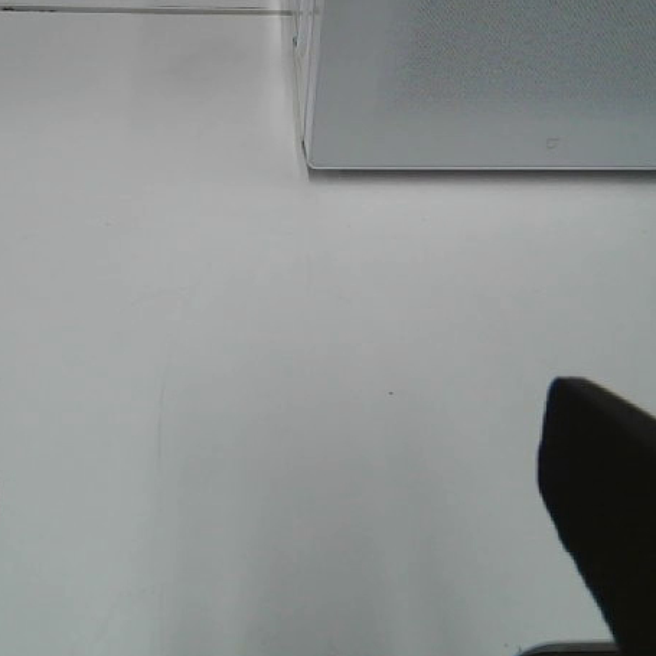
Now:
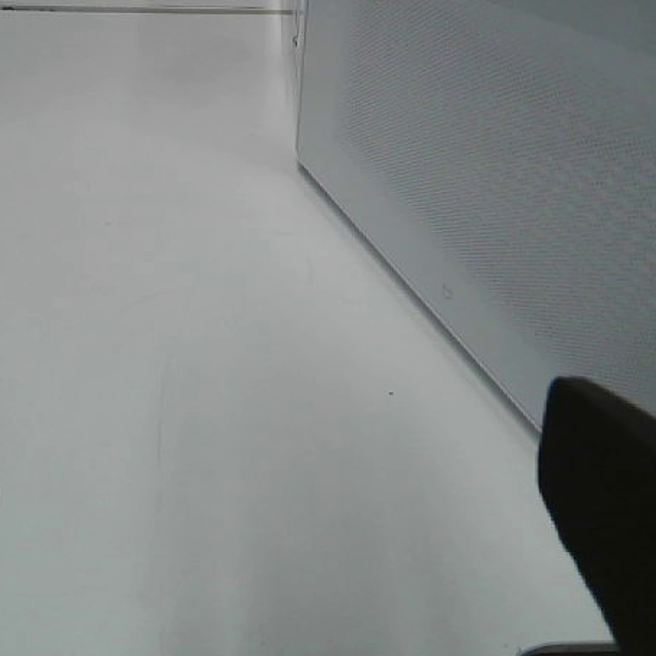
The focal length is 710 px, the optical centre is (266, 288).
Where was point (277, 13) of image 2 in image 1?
[277, 14]
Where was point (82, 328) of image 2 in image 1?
[83, 327]
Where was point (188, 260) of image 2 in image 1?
[188, 260]
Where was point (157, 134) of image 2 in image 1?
[157, 135]
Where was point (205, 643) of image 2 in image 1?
[206, 643]
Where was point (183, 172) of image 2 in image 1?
[183, 172]
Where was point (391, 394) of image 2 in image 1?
[391, 394]
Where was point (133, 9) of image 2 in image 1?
[133, 10]
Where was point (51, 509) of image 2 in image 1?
[51, 509]
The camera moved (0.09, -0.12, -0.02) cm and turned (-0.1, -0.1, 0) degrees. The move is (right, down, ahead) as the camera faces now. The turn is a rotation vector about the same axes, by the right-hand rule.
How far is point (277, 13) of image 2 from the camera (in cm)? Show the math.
In image 1: (277, 14)
Lens distortion: small
Without the rotation = (277, 14) rotated by (0.1, 0.1, 0) degrees = (278, 13)
Parallax in x = 278 - 277 = 1 px, too small to triangulate
Depth by eye ~ 70.8 cm
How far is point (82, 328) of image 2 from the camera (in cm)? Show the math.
In image 1: (83, 327)
Lens distortion: small
Without the rotation = (83, 327) rotated by (0.1, 0.1, 0) degrees = (84, 326)
Parallax in x = 84 - 82 = 2 px, too small to triangulate
Depth by eye ~ 45.2 cm
